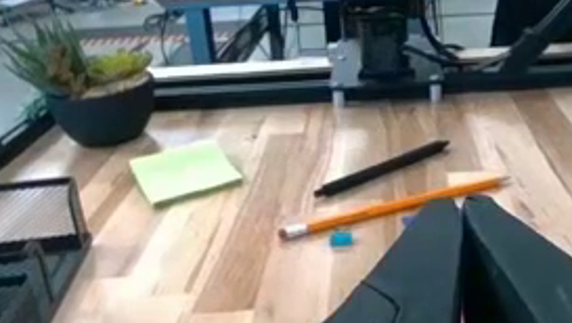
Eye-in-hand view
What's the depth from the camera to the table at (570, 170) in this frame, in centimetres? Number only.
52.2

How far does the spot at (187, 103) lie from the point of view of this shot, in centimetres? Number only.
78.2

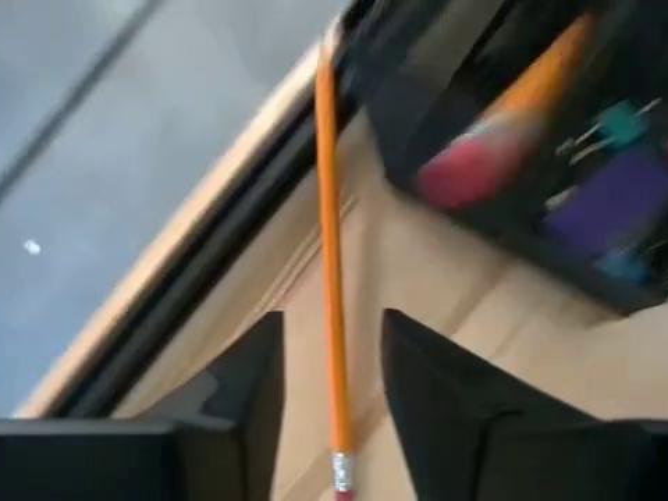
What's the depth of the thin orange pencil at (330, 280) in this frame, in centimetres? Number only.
18.4

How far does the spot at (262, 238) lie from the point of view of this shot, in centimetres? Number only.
20.8

